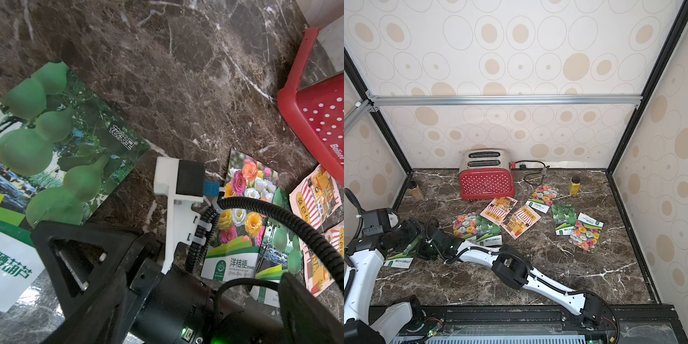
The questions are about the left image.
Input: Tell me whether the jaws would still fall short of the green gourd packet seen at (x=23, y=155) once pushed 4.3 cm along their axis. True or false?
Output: True
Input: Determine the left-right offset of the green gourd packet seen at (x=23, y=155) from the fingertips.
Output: 15.2 cm left
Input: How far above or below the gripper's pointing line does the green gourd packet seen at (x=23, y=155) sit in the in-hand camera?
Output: 2.5 cm up
